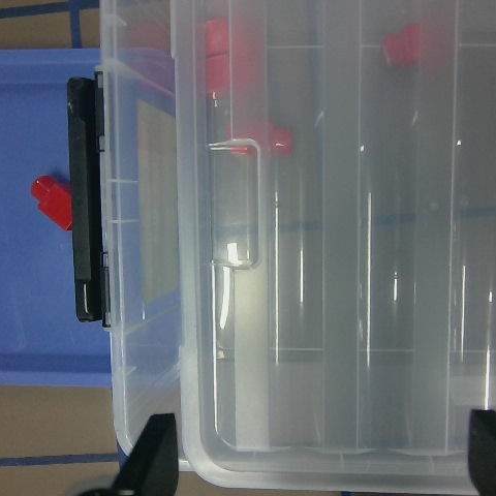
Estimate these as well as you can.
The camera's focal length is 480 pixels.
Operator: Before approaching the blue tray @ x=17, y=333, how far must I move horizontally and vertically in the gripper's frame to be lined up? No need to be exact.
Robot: To line the gripper up with the blue tray @ x=17, y=333 in its own frame, it should move 12 inches to the left and 3 inches down.
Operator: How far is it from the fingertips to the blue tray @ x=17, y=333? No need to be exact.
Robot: Measured from the fingertips, the blue tray is 18 inches away.
